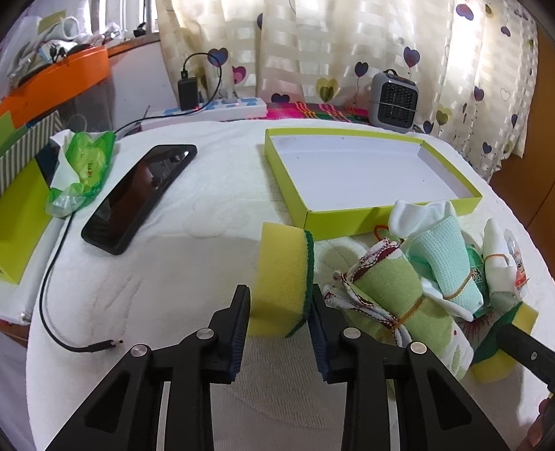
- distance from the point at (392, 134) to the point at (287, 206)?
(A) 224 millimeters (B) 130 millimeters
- (A)
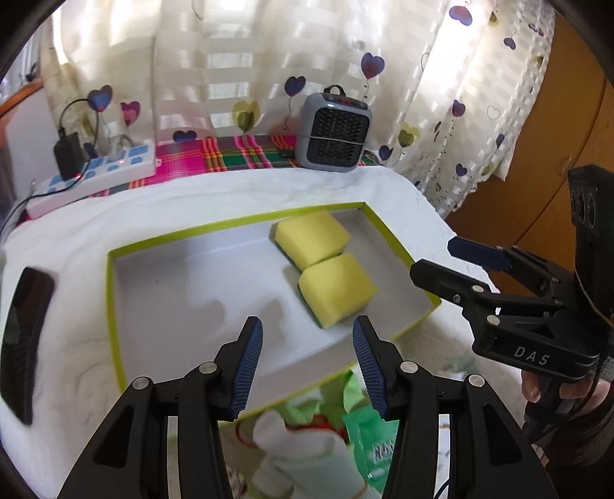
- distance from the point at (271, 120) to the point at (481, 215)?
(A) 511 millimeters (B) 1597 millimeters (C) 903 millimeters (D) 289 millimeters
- (C)
